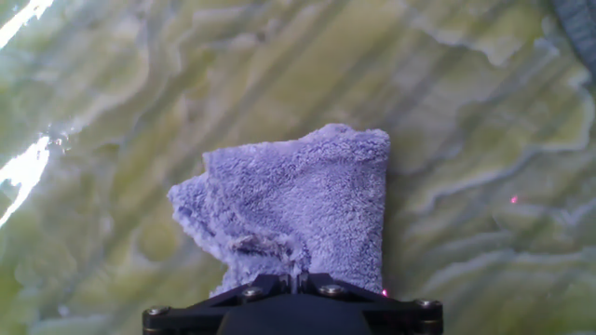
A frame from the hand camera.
1. How far does the camera sit from point column 283, row 56? No need to be exact. Tell me briefly.
28 centimeters from the camera.
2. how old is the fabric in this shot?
Can't tell from the photo
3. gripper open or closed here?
Looks closed
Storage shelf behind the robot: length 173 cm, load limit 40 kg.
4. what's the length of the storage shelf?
The storage shelf is 173 cm long.
5. Which would the camera see as farther away: the purple cloth @ column 297, row 209 or point column 19, row 276? Answer in a sentence.
Point column 19, row 276 is more distant.
6. Compute the depth of point column 239, row 91 in camera coordinates. No need to be exact. Tell me briefly.
Approximately 28 centimeters.
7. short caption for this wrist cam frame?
Gripper at a folded purple cloth
8. need distance point column 327, row 20 to point column 239, row 91
No need to be exact. Tell me briefly.
About 8 centimeters apart.
